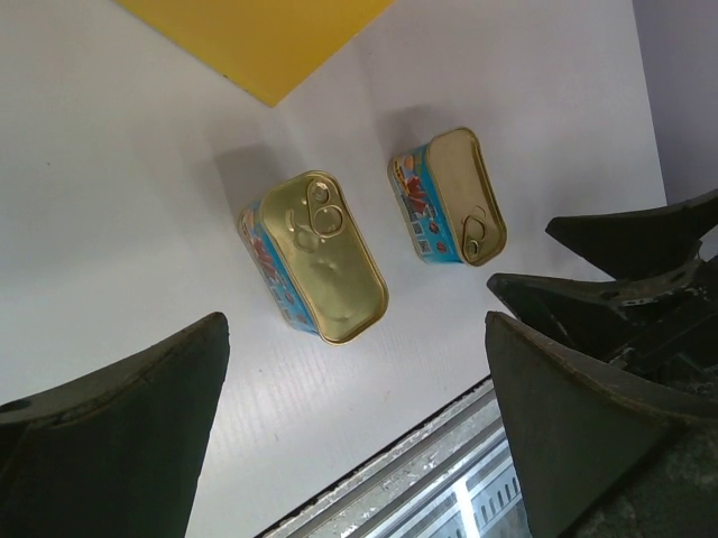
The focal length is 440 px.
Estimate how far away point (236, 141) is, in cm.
27.8
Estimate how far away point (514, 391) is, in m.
0.120
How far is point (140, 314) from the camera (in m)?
0.247
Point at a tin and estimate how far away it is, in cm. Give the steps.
Pixel: (307, 249)
Opposite edges: (278, 187), (353, 336)
Span in the image = sqrt((353 - 278)^2 + (336 - 187)^2) = 167 px
Physical span: about 9.8 cm
Distance = focal length * physical span / span in the image = 440 * 9.8 / 167 = 25.8 cm
